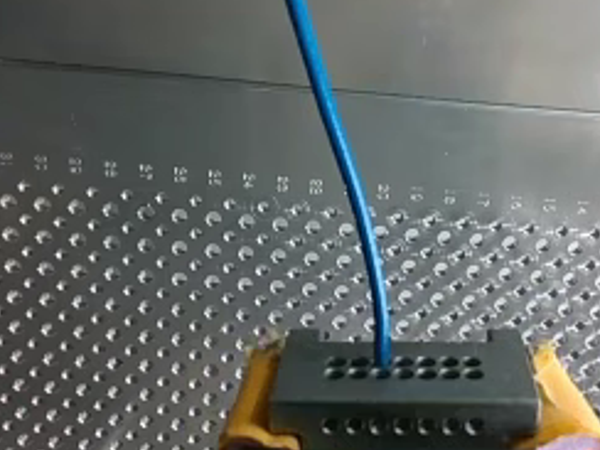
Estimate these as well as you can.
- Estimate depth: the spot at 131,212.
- Around 459 mm
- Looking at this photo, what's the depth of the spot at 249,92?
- Around 432 mm
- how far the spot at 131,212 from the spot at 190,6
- Around 124 mm
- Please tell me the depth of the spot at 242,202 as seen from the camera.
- Around 450 mm
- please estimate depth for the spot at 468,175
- Around 430 mm
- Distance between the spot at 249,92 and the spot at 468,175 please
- Around 135 mm
